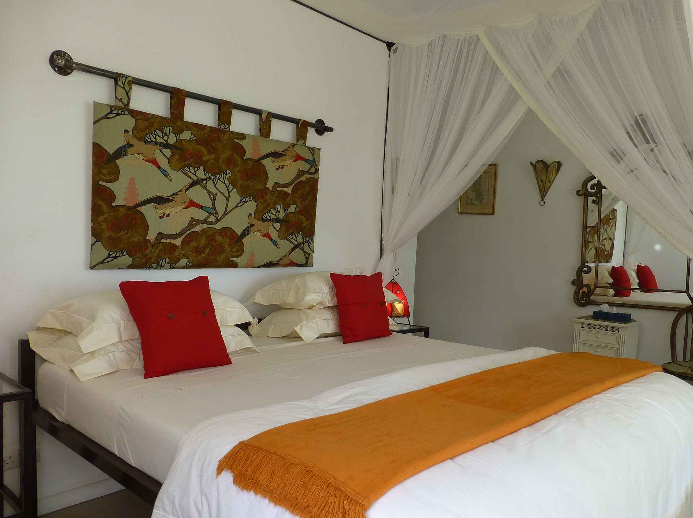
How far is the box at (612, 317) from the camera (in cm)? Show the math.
Opposite edges: (592, 314), (631, 319)
Actual size ≈ 25.5 cm
Size in pixels = sqrt((631 - 592)^2 + (319 - 314)^2) = 39 px
Focal length ≈ 480 px
Depth = focal length * actual size / size in pixels = 480 * 25.5 / 39 = 313.8 cm
